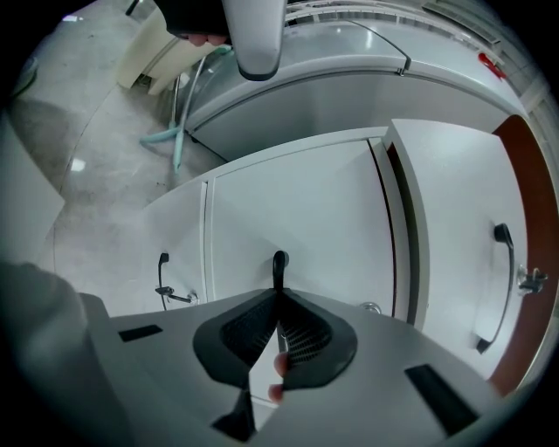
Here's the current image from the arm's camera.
viewer distance to the spot at <273, 144> (inches) = 18.5
depth reading for the spot at <340, 183> (inches) = 4.0
the spot at <245, 137> depth estimate (inches) = 16.5
camera range to the spot at <383, 273> (inches) = 3.2
lens-to-spot at <164, 165> distance (inches) = 11.8
the spot at <325, 112> camera distance (inches) = 12.4
the spot at <314, 126> z-depth (inches) = 14.9
